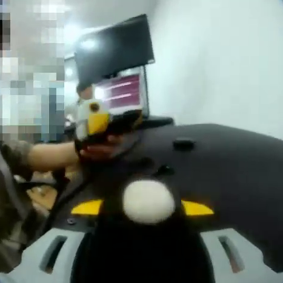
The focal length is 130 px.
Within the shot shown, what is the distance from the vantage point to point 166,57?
4.080ft

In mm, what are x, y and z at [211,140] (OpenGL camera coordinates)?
(231, 5, -378)

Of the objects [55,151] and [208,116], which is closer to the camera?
[55,151]

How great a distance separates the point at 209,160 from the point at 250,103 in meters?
0.503

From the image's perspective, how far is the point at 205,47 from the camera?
0.622 meters

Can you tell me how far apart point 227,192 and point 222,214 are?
0.043 meters

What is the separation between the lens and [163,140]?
0.449 metres

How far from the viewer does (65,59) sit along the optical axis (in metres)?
2.150

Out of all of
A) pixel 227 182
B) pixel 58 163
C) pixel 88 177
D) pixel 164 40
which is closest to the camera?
pixel 227 182

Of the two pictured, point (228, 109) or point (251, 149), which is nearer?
point (251, 149)

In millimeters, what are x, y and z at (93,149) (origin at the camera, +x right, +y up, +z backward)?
(-97, -15, -243)

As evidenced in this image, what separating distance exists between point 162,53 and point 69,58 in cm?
228.3

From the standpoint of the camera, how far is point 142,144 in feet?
1.354

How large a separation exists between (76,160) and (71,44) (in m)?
2.999

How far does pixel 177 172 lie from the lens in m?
0.209

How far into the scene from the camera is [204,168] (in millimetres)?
206

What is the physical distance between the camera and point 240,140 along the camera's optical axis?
1.118ft
